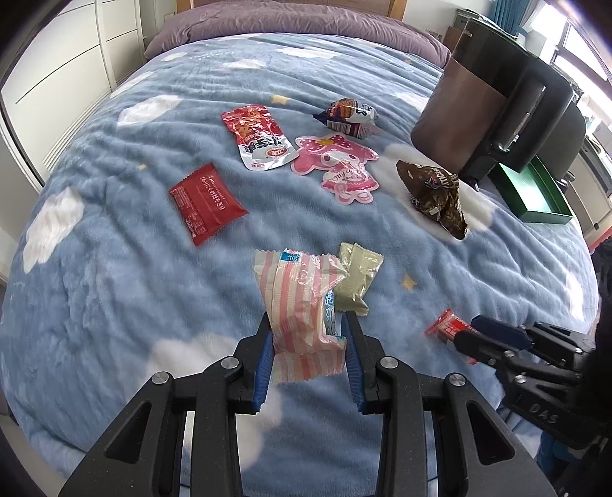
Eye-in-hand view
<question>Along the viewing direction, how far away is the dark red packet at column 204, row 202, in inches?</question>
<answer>7.9 inches</answer>
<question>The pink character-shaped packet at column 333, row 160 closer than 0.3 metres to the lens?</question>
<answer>yes</answer>
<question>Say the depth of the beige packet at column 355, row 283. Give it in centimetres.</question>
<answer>17.8 centimetres</answer>
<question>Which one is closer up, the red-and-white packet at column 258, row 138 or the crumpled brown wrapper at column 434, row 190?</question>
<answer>the crumpled brown wrapper</answer>
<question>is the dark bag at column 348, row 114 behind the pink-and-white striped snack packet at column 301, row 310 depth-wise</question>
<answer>yes</answer>
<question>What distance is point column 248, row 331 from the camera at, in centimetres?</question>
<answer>16.7 centimetres</answer>
